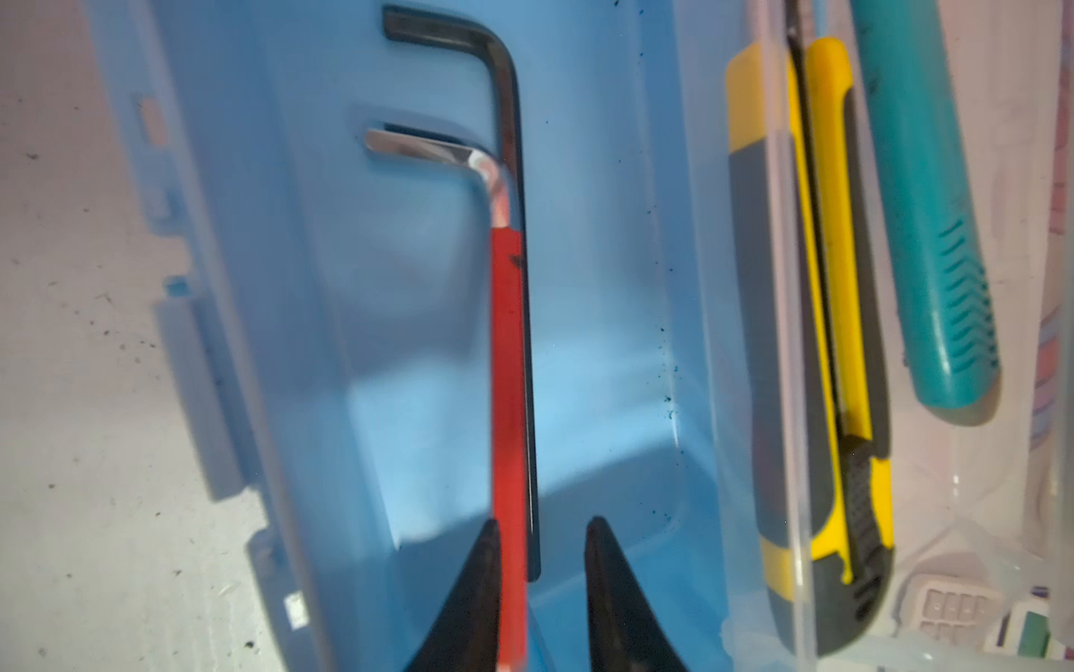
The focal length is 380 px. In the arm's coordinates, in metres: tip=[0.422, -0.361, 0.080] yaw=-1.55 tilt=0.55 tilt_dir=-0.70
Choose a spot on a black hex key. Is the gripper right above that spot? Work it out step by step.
Black hex key: pixel (442, 35)
Going straight down, the gripper lands at: (479, 456)
Error right in the image ≈ -0.013 m
Error up in the image ≈ 0.143 m
Image right, in the arm's axes = (cos(yaw), sin(yaw)) = (cos(-1.55), sin(-1.55)) = (0.021, -1.000)
Image up, in the arm's axes = (-sin(yaw), cos(yaw)) = (1.000, 0.021)
Move = error right × image right + error up × image up = -0.013 × (0.021, -1.000) + 0.143 × (1.000, 0.021) = (0.143, 0.016) m
Target = tip + move = (0.422, -0.361) + (0.143, 0.016) = (0.565, -0.345) m
Length of the move = √(0.143² + 0.016²) = 0.144 m
Lined up (within 0.02 m)? 0.144 ≥ 0.02, so no
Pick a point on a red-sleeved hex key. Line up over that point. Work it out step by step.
Red-sleeved hex key: pixel (509, 378)
Going straight down, the gripper lands at: (479, 456)
Error right in the image ≈ 0.003 m
Error up in the image ≈ 0.035 m
Image right, in the arm's axes = (cos(yaw), sin(yaw)) = (cos(-1.55), sin(-1.55)) = (0.021, -1.000)
Image up, in the arm's axes = (-sin(yaw), cos(yaw)) = (1.000, 0.021)
Move = error right × image right + error up × image up = 0.003 × (0.021, -1.000) + 0.035 × (1.000, 0.021) = (0.035, -0.002) m
Target = tip + move = (0.422, -0.361) + (0.035, -0.002) = (0.457, -0.363) m
Length of the move = √(0.035² + (-0.002)²) = 0.035 m
Already lined up (within 0.02 m)? 0.035 ≥ 0.02, so no
